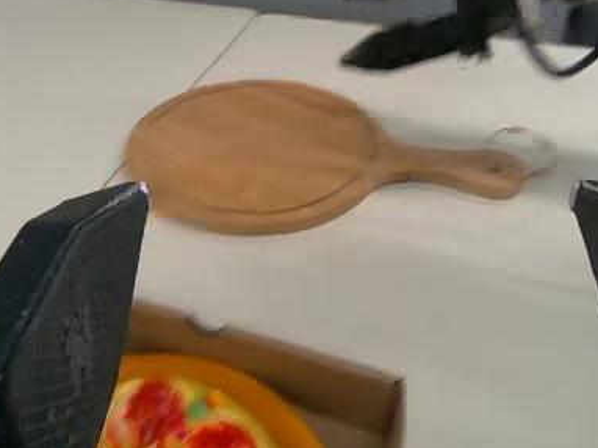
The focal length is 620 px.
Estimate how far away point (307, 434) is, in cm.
26.1
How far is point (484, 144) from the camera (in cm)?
47.5
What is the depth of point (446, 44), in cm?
34.4
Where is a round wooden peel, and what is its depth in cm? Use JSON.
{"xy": [249, 157], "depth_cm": 45.2}
